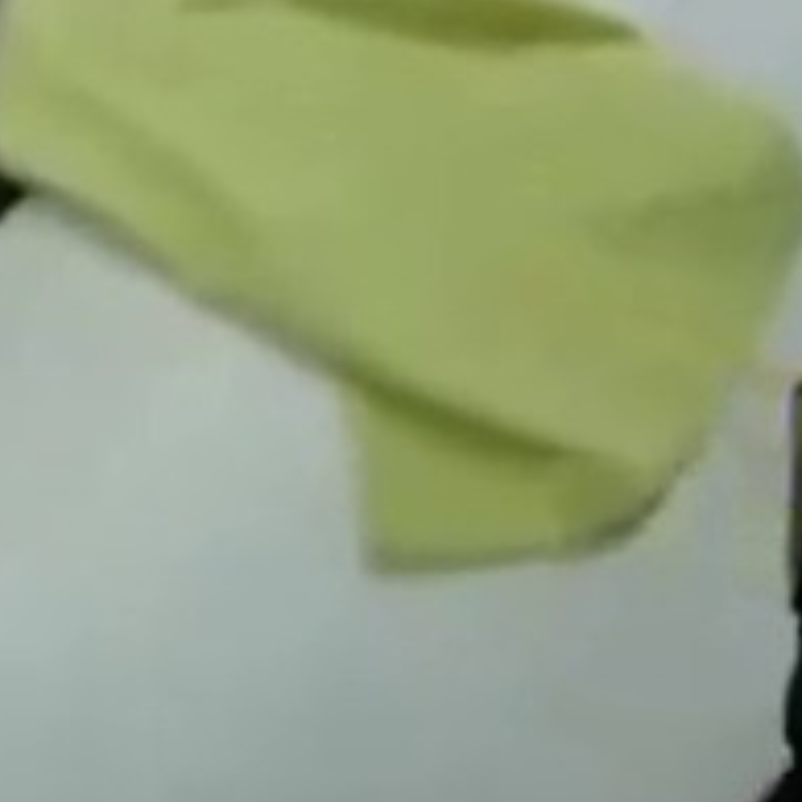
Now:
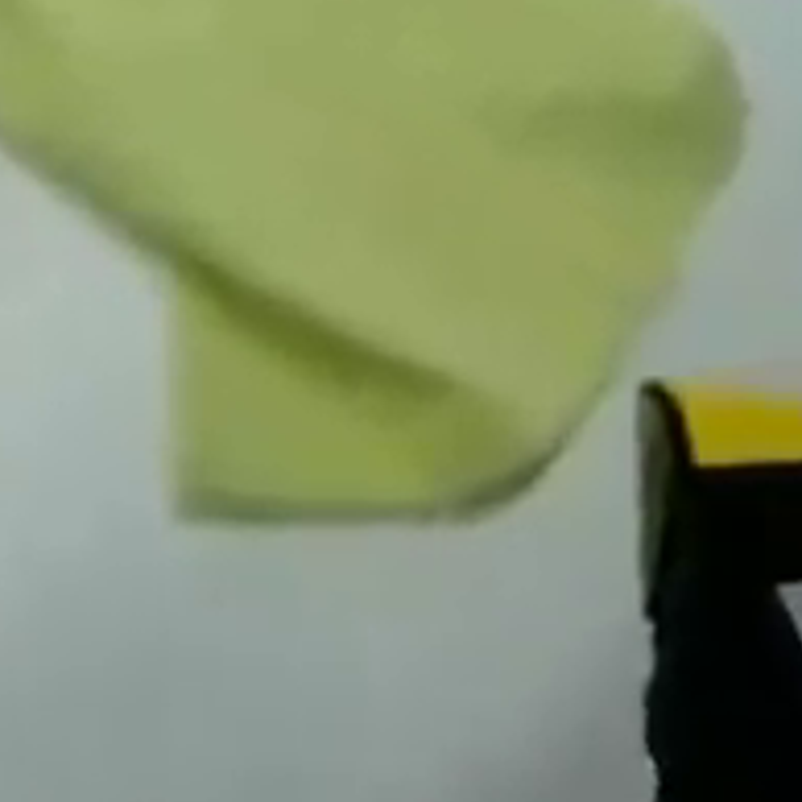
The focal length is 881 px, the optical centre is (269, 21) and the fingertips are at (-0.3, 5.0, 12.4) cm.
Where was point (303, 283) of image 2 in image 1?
[451, 383]
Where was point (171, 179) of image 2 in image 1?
[336, 314]
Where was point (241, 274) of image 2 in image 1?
[400, 383]
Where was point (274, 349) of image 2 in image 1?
[431, 437]
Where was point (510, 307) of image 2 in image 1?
[619, 384]
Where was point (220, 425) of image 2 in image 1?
[393, 502]
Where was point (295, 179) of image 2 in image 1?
[436, 302]
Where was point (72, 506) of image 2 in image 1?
[274, 581]
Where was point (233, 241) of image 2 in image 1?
[391, 357]
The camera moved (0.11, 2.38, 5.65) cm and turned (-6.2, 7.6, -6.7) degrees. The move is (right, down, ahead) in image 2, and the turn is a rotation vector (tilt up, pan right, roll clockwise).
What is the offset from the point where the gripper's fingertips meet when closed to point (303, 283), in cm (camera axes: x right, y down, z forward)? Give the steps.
Same point in image 1: (451, 383)
Lens distortion: too large to triangulate
Estimated depth ≈ 21.2 cm
Right of the camera ≈ 0.9 cm
Down from the camera ≈ 6.5 cm
From the fingertips = (right, down, depth) - fingertips = (0.9, 6.5, 21.2) - (-0.3, 5.0, 12.4) = (1.2, 1.5, 8.8) cm
Between the fingers? no
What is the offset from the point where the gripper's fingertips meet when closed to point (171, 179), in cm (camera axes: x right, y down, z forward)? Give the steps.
Same point in image 1: (336, 314)
Lens distortion: too large to triangulate
Estimated depth ≈ 22.8 cm
Right of the camera = (x - centre x) · depth / focal length = (171 - 269) · 22.8 / 881 = -2.5 cm
Down from the camera = (y - centre y) · depth / focal length = (179 - 21) · 22.8 / 881 = 4.1 cm
From the fingertips = (right, down, depth) - fingertips = (-2.5, 4.1, 22.8) - (-0.3, 5.0, 12.4) = (-2.2, -0.9, 10.4) cm
Between the fingers? no
